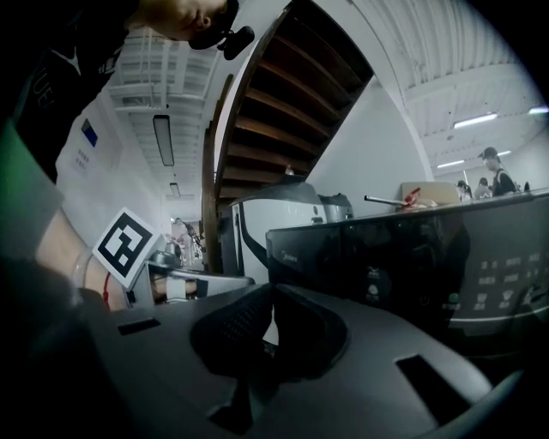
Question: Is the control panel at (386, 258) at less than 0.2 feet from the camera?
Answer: Nope.

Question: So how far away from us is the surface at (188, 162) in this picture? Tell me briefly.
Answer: 8.4 feet, roughly.

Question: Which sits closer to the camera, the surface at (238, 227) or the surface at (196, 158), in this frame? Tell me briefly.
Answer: Looks like the surface at (238, 227).

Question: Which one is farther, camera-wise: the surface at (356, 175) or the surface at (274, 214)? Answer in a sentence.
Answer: That would be the surface at (356, 175).

